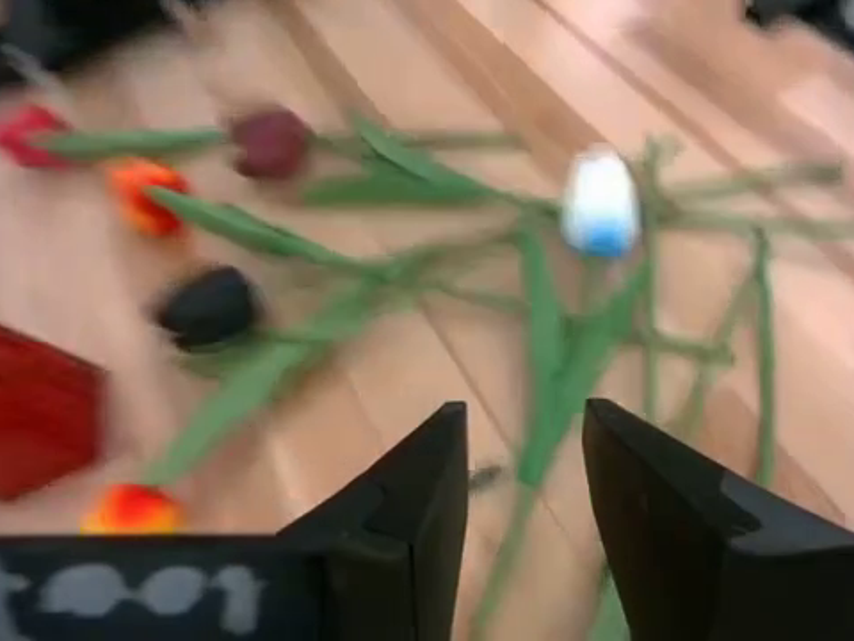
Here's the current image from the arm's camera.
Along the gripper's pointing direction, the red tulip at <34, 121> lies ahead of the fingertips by 26 cm.
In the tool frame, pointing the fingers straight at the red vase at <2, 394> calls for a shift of 19 cm to the left and 4 cm down.
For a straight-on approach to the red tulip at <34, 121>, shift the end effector 27 cm to the left and 5 cm up.
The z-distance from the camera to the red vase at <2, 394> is 22 cm.
